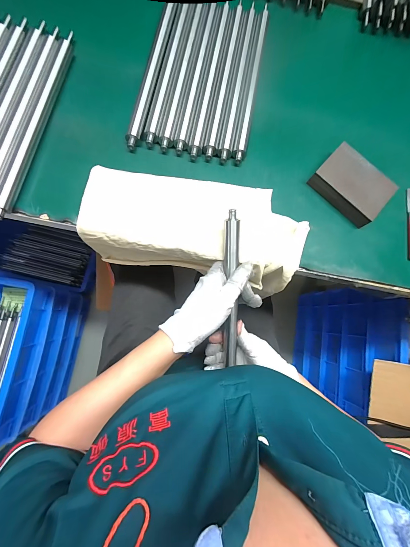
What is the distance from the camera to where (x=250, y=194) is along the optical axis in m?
0.337

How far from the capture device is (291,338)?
1062 mm

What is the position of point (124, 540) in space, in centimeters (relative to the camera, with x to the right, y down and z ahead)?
(-4.5, 14.9, 13.7)

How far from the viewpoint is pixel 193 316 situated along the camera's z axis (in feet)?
0.953

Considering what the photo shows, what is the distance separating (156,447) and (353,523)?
12.7cm

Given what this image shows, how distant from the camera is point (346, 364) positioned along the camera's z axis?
0.743 m

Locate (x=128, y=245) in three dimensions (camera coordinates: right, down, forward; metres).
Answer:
(-0.099, -0.035, 0.320)

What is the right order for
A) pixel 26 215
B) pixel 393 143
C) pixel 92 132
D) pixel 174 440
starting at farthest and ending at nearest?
1. pixel 393 143
2. pixel 92 132
3. pixel 26 215
4. pixel 174 440

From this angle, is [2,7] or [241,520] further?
[2,7]

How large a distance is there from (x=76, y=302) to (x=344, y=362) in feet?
2.864

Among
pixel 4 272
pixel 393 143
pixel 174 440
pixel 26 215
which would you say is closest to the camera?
pixel 174 440

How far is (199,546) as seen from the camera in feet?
0.380

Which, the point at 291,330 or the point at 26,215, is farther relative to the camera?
the point at 291,330

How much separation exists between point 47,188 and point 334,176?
367mm

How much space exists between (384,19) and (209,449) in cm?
64.6

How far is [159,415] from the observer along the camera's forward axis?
20.6 cm

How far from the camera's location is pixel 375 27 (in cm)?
42.4

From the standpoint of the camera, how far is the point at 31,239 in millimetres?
933

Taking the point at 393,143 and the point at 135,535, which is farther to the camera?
the point at 393,143

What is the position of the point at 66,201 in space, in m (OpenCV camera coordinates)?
(-0.169, -0.087, 0.304)

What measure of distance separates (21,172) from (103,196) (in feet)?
0.332

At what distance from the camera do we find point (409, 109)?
0.444 m

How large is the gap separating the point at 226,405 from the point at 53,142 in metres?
0.364
